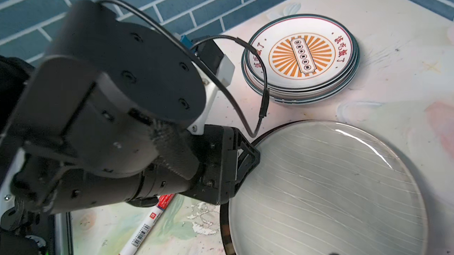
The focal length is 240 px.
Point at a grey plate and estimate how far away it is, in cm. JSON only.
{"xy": [329, 195], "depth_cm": 29.4}
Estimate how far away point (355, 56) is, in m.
0.38
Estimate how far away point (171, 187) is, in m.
0.18
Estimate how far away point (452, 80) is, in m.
0.37
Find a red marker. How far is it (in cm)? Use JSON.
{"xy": [138, 236], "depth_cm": 30.5}
